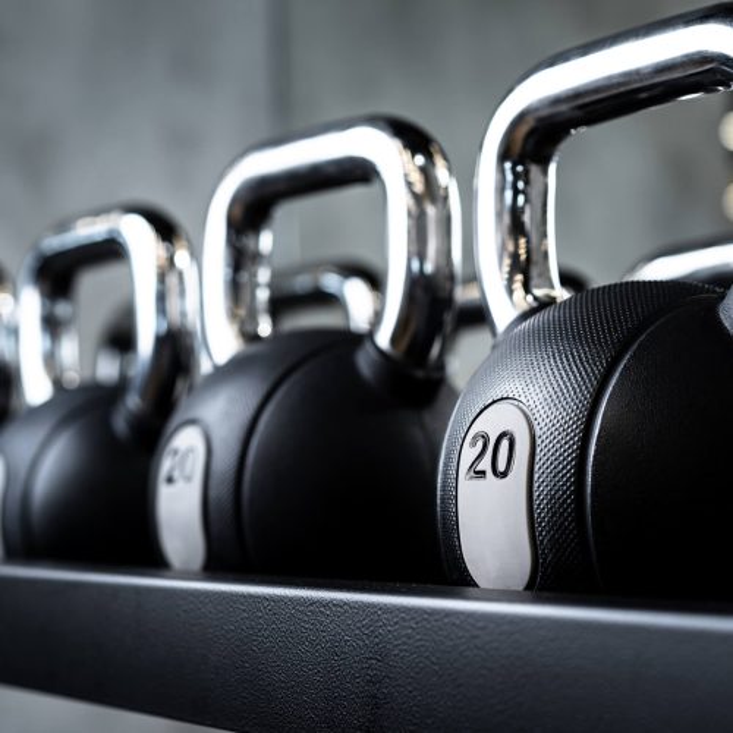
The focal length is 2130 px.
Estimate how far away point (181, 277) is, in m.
1.399
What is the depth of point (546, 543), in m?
0.976
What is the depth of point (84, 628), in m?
1.171
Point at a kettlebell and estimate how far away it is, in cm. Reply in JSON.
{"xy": [315, 395], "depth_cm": 118.2}
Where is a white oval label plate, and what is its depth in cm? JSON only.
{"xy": [497, 497], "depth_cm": 99.4}
